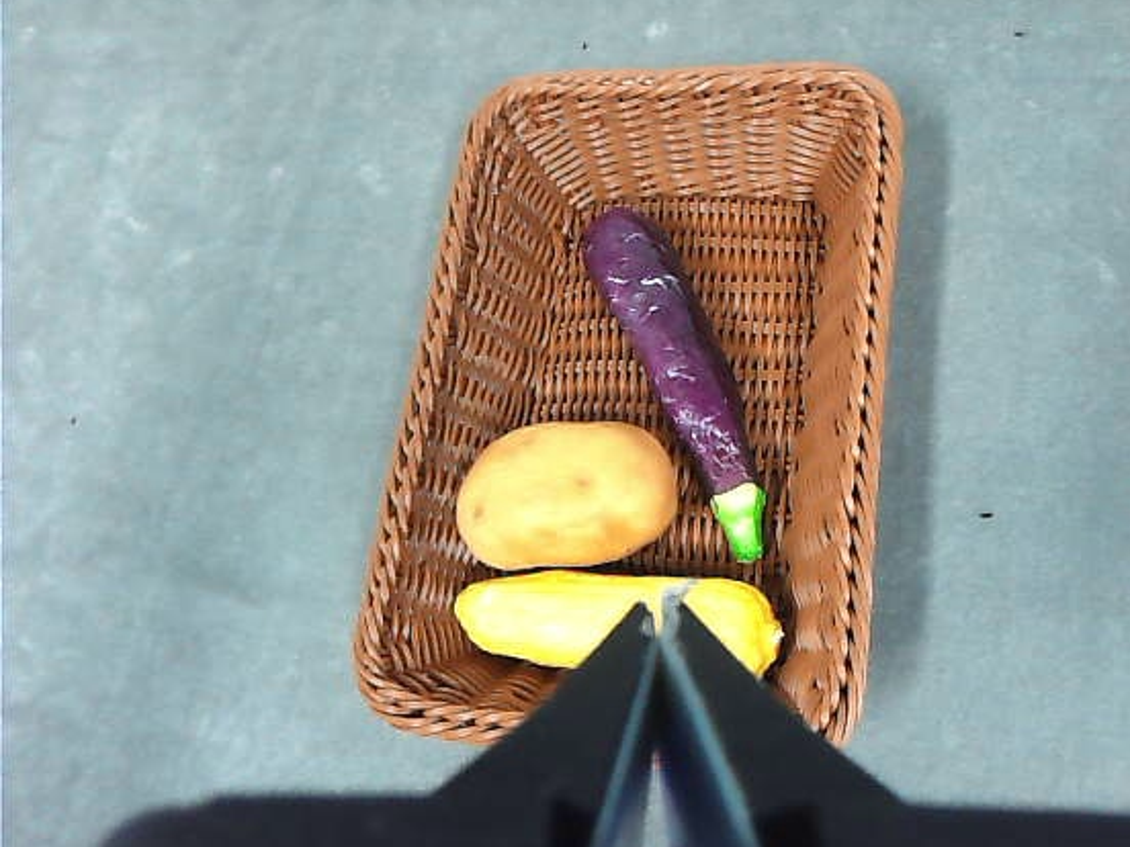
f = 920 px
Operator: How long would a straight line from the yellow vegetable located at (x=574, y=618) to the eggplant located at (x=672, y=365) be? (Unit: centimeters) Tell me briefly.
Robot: Approximately 11.1 centimeters.
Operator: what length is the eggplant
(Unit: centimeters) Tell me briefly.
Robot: I'd say 15.5 centimeters.
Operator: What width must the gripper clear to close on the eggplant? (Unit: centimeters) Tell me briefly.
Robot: My estimate is 3.0 centimeters.
